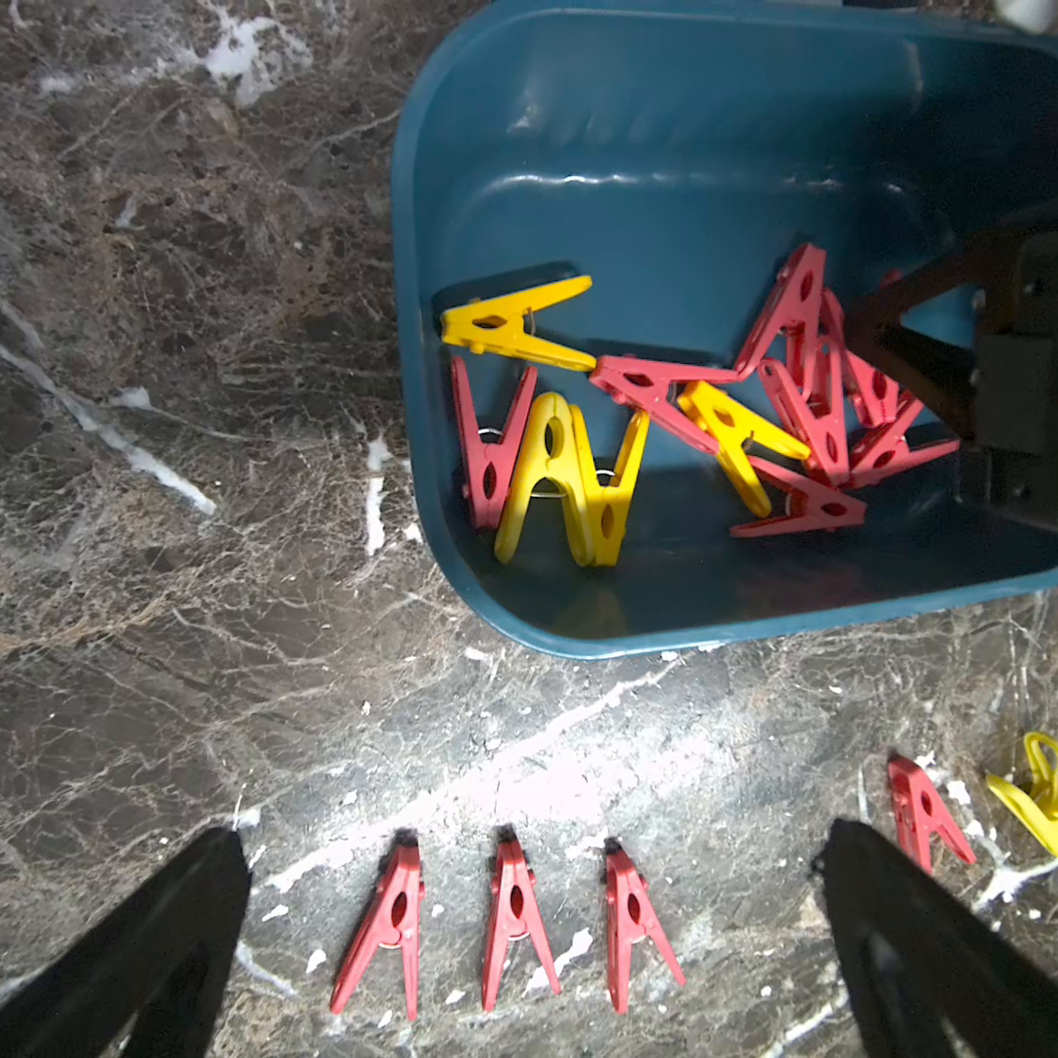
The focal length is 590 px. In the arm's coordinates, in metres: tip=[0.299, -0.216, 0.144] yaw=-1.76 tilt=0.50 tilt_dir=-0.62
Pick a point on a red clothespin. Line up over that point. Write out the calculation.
Red clothespin: pixel (391, 916)
Where the gripper would land: (450, 653)
Error right in the picture ≈ -0.021 m
Error up in the picture ≈ -0.085 m
Picture right, in the arm's axes = (cos(yaw), sin(yaw)) = (cos(-1.76), sin(-1.76)) = (-0.188, -0.982)
Picture up, in the arm's axes = (-sin(yaw), cos(yaw)) = (0.982, -0.188)
Move = error right * picture right + error up * picture up = -0.021 * (-0.188, -0.982) + (-0.085) * (0.982, -0.188) = (-0.080, 0.037) m
Target = tip + move = (0.299, -0.216) + (-0.080, 0.037) = (0.219, -0.179) m
Distance to move = sqrt((-0.080)^2 + 0.037^2) = 0.088 m
Lined up to begin with (within 0.02 m)? 0.088 >= 0.02, so no
